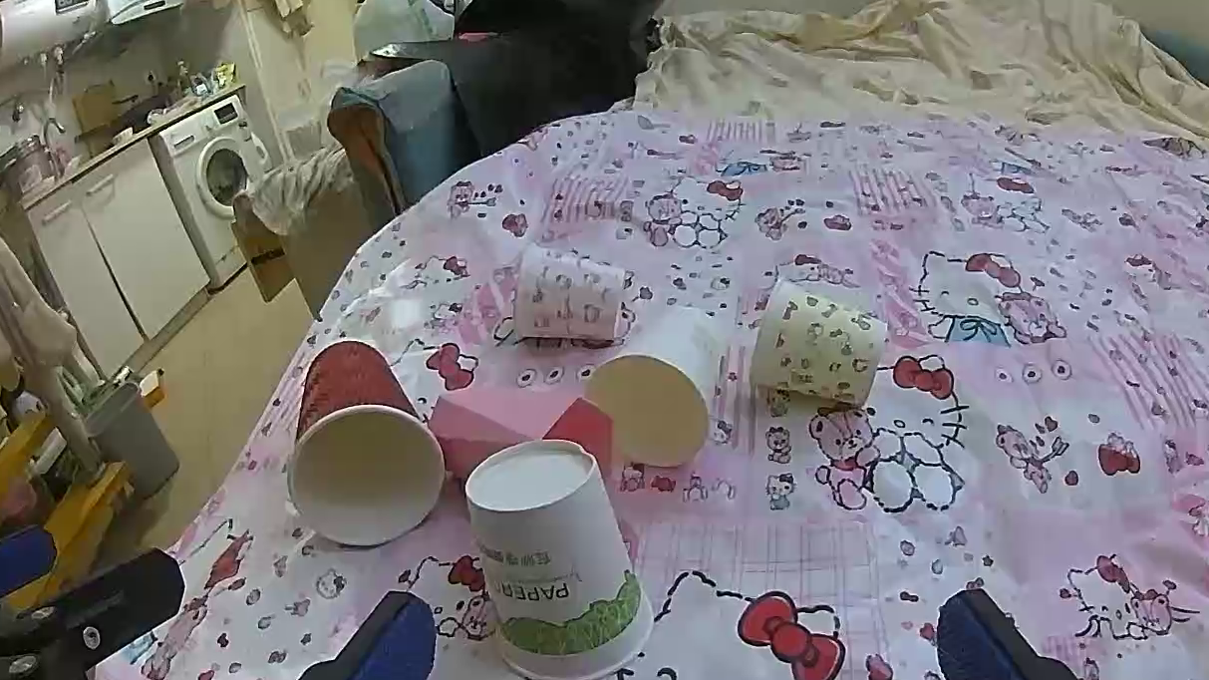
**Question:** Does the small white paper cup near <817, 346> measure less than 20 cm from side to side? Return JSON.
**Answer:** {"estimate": true}

